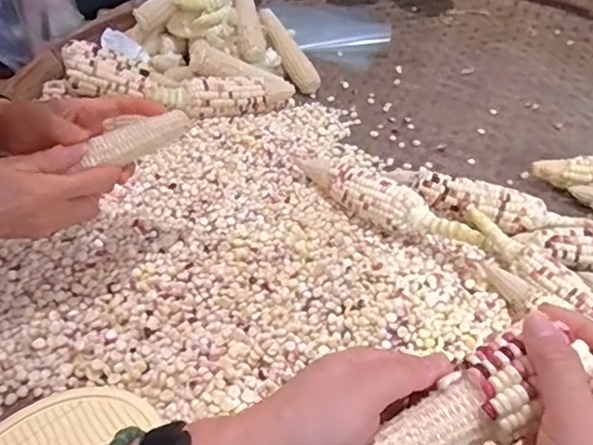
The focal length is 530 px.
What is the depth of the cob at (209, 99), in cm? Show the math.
Edge pixels: (145, 96), (293, 87)
Physical size ~ 20.7 cm
Apparent size = sqrt((293 - 145)**2 + (96 - 87)**2) = 148 px
Depth = focal length * physical size / apparent size = 530 * 20.7 / 148 = 74.1 cm
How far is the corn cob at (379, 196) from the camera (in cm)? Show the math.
Edge pixels: (297, 159), (484, 246)
Physical size ~ 22.9 cm
Apparent size = sqrt((484 - 297)**2 + (246 - 159)**2) = 206 px
Depth = focal length * physical size / apparent size = 530 * 22.9 / 206 = 58.9 cm
